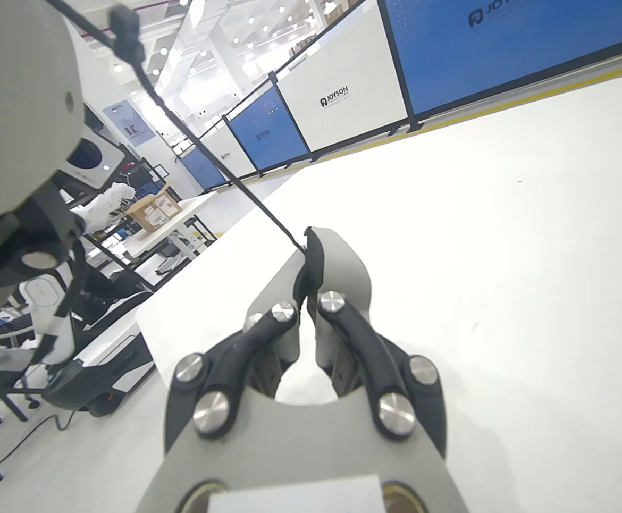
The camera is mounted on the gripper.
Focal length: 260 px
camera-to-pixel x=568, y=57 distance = 1.41 m
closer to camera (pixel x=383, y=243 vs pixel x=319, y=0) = pixel x=383, y=243
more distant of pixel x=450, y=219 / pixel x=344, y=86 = pixel x=344, y=86
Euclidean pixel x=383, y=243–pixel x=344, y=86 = 2.65 m
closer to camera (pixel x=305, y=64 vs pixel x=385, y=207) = pixel x=385, y=207
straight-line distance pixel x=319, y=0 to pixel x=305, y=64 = 5.18 m
